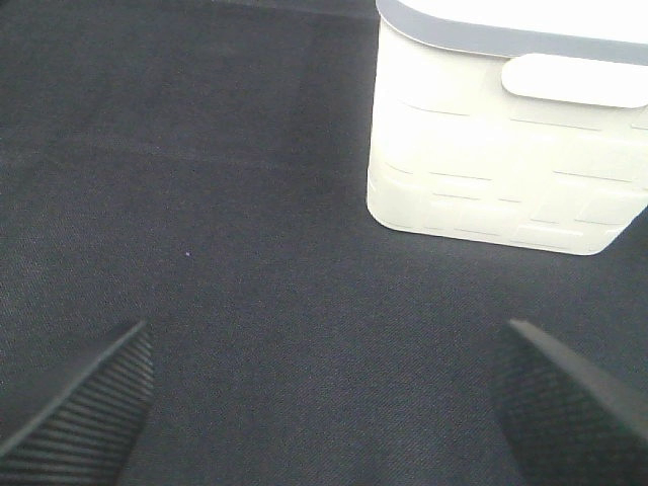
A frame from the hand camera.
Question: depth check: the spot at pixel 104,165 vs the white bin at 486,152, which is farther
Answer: spot at pixel 104,165

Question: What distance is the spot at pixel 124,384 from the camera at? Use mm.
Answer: 102

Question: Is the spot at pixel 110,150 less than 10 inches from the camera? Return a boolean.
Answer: false

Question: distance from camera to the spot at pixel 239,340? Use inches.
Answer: 15.0

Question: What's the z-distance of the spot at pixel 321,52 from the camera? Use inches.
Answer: 24.7

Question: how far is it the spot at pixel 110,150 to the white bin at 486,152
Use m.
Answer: 0.357

